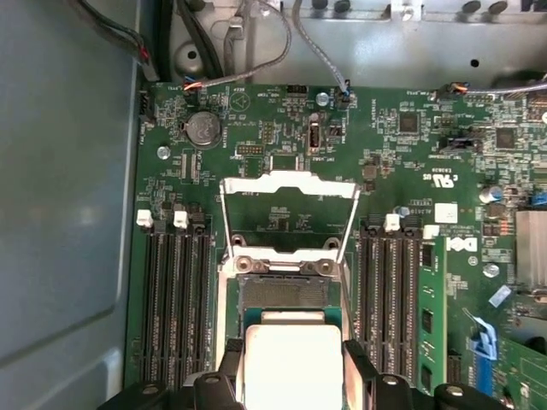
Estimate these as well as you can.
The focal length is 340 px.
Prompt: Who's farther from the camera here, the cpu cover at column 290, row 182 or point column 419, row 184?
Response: point column 419, row 184

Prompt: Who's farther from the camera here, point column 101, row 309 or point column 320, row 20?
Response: point column 320, row 20

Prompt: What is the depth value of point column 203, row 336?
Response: 7.6 inches

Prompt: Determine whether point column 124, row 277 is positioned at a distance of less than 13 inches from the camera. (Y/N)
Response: Y

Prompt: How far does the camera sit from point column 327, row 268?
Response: 7.5 inches

